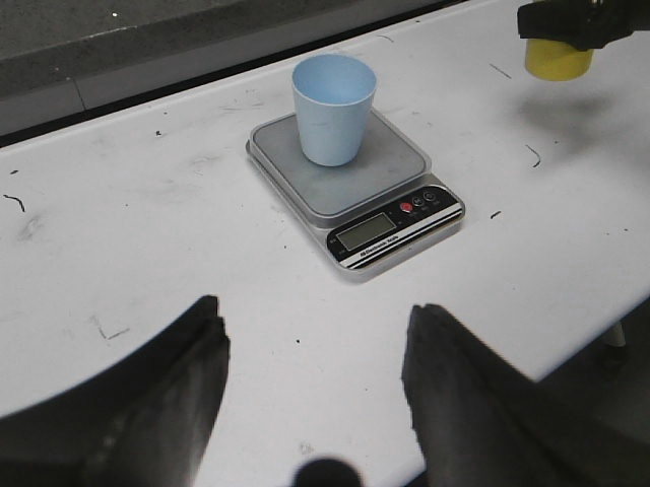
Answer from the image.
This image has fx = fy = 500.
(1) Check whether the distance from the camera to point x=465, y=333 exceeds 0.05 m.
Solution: yes
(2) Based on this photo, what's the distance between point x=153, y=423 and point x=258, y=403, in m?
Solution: approx 0.309 m
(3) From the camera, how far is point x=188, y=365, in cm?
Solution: Close to 9.0 cm.
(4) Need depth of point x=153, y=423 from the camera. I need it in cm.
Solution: Estimated at 7.6 cm.
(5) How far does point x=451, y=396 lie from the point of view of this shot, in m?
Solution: Roughly 0.094 m from the viewpoint.
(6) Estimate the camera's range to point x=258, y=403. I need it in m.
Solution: 0.367 m or so.
